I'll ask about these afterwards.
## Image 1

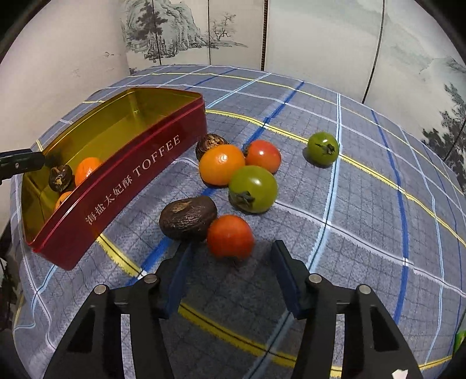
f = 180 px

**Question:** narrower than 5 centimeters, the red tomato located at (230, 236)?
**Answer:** yes

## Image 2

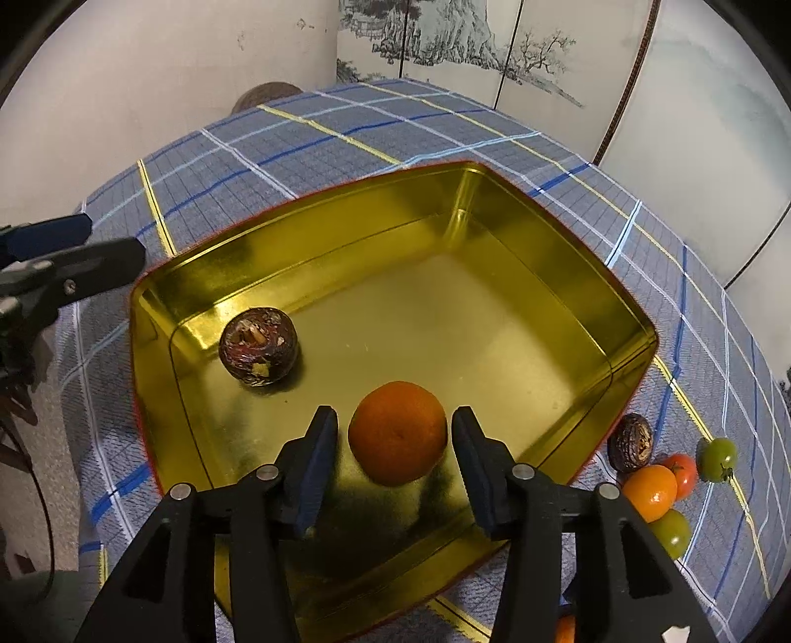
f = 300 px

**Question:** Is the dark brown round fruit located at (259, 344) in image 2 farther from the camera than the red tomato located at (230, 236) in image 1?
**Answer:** yes

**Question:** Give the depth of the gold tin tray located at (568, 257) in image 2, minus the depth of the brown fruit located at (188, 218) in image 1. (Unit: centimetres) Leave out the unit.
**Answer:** 5.4

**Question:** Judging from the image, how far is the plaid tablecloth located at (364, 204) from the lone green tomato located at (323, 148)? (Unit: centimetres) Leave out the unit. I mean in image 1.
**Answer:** 7.3

